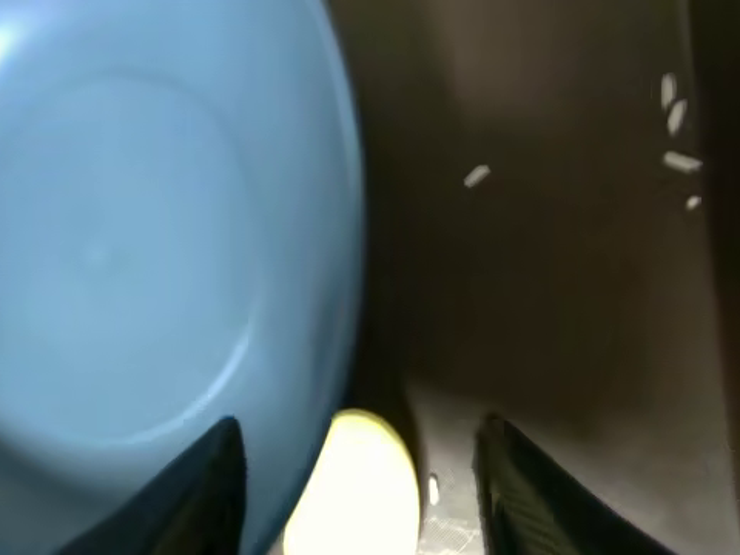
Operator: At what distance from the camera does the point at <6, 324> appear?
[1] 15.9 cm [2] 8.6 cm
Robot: [1] 15.9 cm
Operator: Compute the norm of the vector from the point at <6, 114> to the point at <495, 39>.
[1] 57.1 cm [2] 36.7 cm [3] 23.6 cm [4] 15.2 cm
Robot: [4] 15.2 cm
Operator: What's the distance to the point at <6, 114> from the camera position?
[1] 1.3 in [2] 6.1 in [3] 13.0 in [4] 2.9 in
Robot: [2] 6.1 in
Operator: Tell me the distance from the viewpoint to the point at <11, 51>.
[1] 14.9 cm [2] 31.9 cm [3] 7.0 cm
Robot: [1] 14.9 cm
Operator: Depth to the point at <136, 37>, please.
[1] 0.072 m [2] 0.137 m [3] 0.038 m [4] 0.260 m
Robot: [2] 0.137 m
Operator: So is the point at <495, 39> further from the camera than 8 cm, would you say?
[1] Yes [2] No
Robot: [1] Yes
